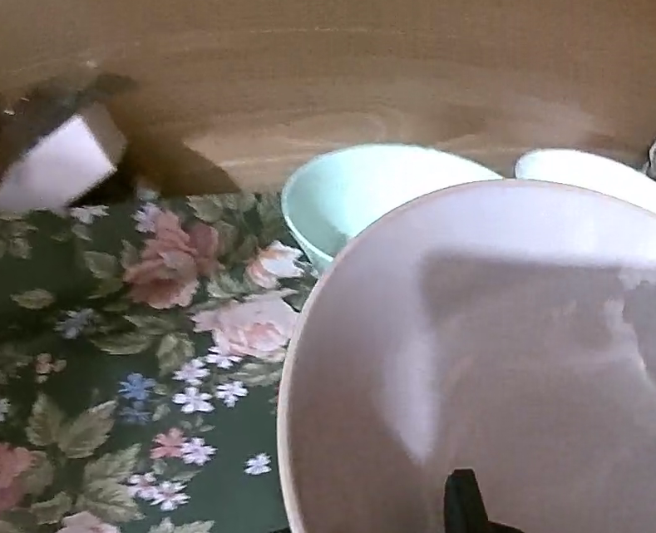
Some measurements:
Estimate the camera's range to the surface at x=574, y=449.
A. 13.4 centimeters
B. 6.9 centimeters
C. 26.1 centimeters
A

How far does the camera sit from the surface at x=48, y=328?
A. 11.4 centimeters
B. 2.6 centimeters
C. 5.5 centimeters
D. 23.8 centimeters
D

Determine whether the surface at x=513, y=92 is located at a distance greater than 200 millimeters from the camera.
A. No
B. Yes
B

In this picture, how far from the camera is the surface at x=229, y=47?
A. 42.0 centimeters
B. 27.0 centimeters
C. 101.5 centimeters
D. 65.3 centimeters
B

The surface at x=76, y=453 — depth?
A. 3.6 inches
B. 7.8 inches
B

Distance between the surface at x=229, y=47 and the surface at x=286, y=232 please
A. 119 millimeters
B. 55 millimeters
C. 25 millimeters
A

